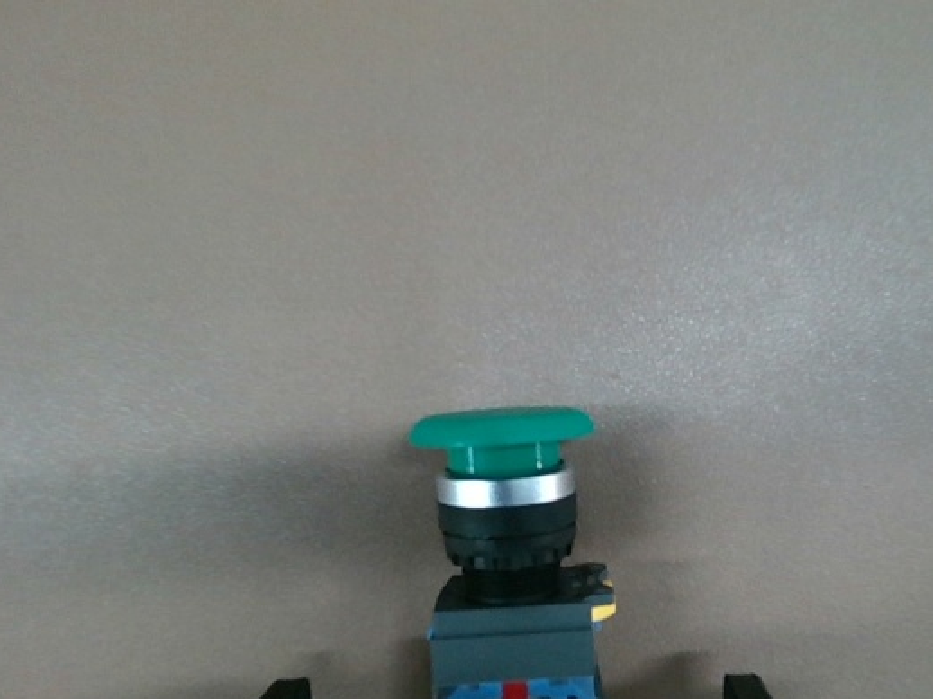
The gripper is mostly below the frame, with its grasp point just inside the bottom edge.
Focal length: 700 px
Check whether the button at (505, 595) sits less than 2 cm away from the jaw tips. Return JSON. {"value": false}
